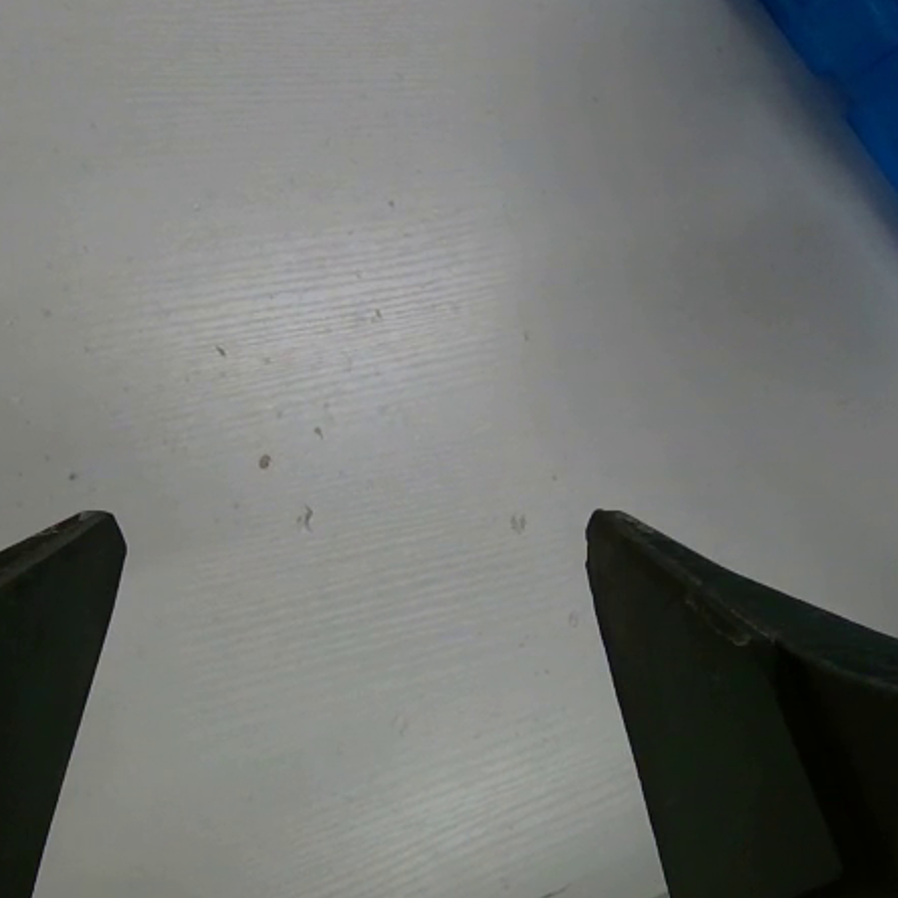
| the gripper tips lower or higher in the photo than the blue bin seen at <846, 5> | lower |
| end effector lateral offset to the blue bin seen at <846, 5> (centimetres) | 23.3 right |
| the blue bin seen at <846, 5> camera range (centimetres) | 37.8 |
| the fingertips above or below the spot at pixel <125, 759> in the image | above |
